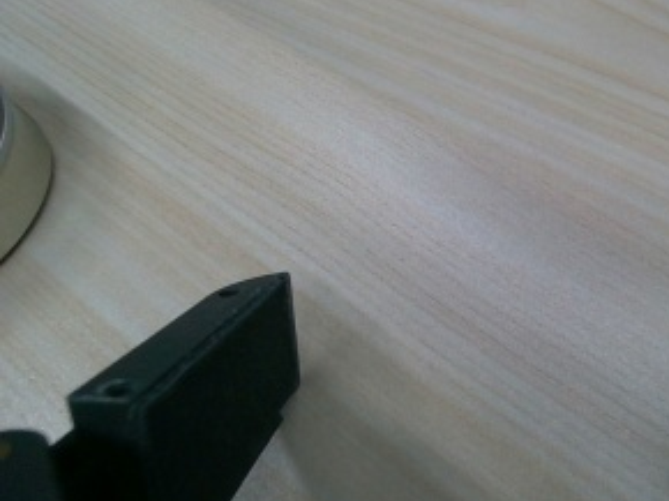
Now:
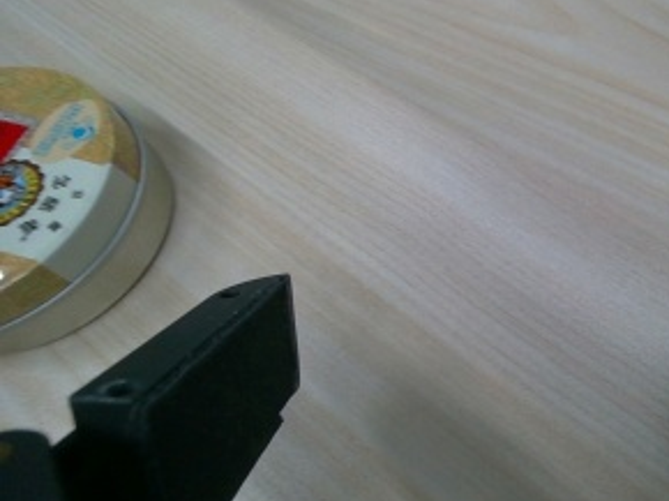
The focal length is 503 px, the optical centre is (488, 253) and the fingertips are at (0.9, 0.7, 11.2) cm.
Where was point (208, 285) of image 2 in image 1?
[85, 272]
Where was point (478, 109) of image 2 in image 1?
[413, 81]
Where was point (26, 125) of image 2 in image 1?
out of view
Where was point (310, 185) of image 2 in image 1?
[217, 161]
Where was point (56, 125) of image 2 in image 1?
out of view
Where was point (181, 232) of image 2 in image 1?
[57, 212]
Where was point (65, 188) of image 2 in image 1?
out of view
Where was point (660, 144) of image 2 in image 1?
[614, 117]
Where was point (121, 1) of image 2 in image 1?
out of view
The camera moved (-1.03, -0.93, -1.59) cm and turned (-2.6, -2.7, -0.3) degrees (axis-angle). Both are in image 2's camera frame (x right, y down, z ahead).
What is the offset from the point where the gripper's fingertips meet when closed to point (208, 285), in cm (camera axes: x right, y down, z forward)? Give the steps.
In image 1: (85, 272)
Lens distortion: small
Corrected for the turn = (85, 272) rotated by (2.6, 2.7, 0.3) degrees = (123, 247)
Shift in x = 123 − 208 = -85 px
Pixels from centre = 123 − 488 = -365 px
Depth = (focal length × move right − pixels from centre × move ahead) / shift = (503 × (-1.03) − (-365) × (-1.59)) / (-85) = (-518.09 − 580.35) / (-85) = -1098.44 / (-85) = 12.9 cm
Right of the camera = (x − centre x) × depth / focal length = (208 − 488) × 12.9 / 503 = -7.2 cm
Down from the camera = (y − centre y) × depth / focal length = (285 − 253) × 12.9 / 503 = 0.8 cm
From the fingertips = (right, down, depth) − fingertips = (-7.2, 0.8, 12.9) − (0.9, 0.7, 11.2) = (-8.1, 0.1, 1.7) cm
Is that point where the fingertips would close? no
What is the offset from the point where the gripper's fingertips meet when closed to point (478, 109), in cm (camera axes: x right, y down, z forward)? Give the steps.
In image 1: (413, 81)
Lens distortion: small
Corrected for the turn = (413, 81) rotated by (2.6, 2.7, 0.3) degrees = (437, 56)
Shift in y = 56 − 109 = -53 px
Pixels from centre = 56 − 253 = -197 px
Depth = (focal length × move down − pixels from centre × move ahead) / shift = (503 × (-0.93) − (-197) × (-1.59)) / (-53) = (-467.79 − 313.23) / (-53) = -781.02 / (-53) = 14.7 cm
Right of the camera = (x − centre x) × depth / focal length = (478 − 488) × 14.7 / 503 = -0.3 cm
Down from the camera = (y − centre y) × depth / focal length = (109 − 253) × 14.7 / 503 = -4.2 cm
From the fingertips = (right, down, depth) − fingertips = (-0.3, -4.2, 14.7) − (0.9, 0.7, 11.2) = (-1.2, -4.9, 3.5) cm
Is that point where the fingertips would close? no
